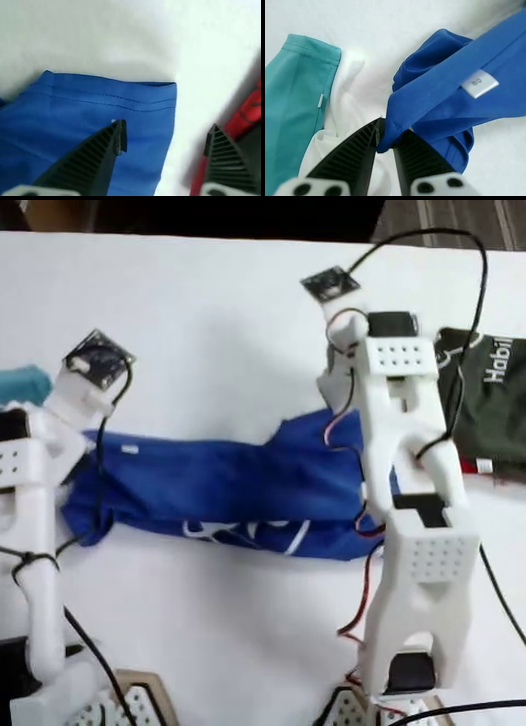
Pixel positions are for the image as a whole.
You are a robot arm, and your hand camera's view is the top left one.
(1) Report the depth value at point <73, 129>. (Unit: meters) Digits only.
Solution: 0.176
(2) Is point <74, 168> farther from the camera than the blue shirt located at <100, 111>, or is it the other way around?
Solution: blue shirt located at <100, 111>
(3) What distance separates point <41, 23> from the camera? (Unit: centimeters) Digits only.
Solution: 15.2
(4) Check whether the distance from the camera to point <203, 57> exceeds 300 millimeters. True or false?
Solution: False
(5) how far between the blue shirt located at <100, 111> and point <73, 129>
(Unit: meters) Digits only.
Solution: 0.027
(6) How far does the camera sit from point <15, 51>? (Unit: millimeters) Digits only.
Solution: 157
